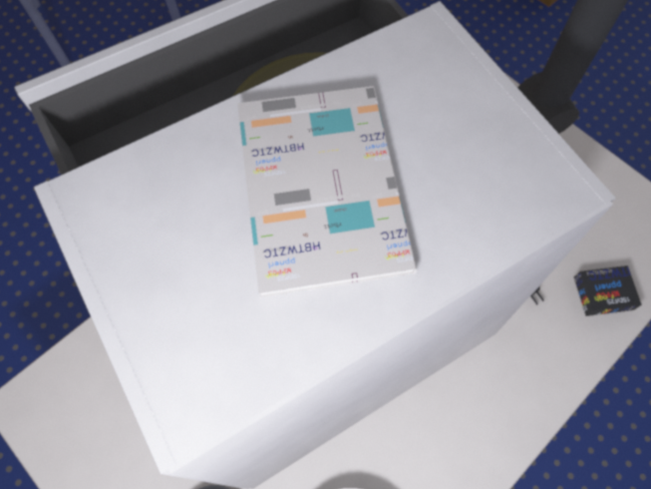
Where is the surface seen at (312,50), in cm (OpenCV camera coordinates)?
(-1.6, -25.0, 75.4)

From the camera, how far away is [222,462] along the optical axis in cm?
53.8

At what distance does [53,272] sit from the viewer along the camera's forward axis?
168.2 centimetres

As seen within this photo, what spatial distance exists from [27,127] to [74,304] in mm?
636

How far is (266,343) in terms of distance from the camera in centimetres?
49.0

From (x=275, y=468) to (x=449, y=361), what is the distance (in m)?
0.30

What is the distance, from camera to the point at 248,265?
0.52 metres

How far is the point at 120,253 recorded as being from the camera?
0.53 m

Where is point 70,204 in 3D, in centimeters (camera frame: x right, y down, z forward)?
(-23.2, -3.7, 54.7)

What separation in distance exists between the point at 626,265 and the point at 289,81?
682 mm

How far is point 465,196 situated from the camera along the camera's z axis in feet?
1.77

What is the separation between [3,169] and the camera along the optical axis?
1824mm

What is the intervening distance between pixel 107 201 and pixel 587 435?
1.36 m

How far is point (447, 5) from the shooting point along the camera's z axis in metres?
2.06

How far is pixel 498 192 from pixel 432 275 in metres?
0.11

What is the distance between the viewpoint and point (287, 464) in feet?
2.79

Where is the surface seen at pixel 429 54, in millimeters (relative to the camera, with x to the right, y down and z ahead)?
(109, -200, 610)

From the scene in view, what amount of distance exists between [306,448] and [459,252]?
0.43m
